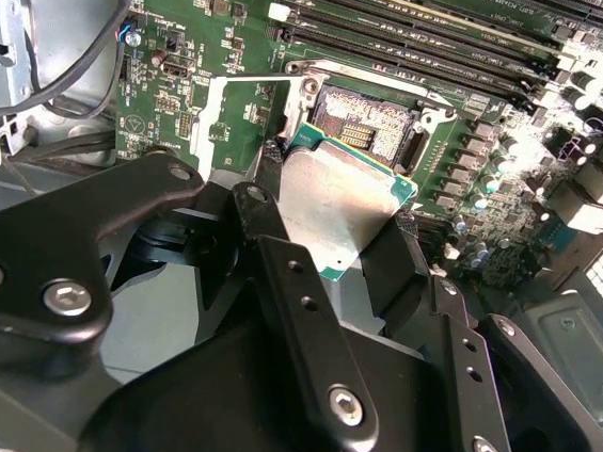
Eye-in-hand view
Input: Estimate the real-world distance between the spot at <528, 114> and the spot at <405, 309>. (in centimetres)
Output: 17.9
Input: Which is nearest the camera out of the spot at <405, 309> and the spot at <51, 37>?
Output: spot at <405, 309>
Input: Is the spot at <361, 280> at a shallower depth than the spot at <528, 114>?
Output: no
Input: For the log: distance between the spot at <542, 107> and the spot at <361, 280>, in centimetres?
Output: 15.4
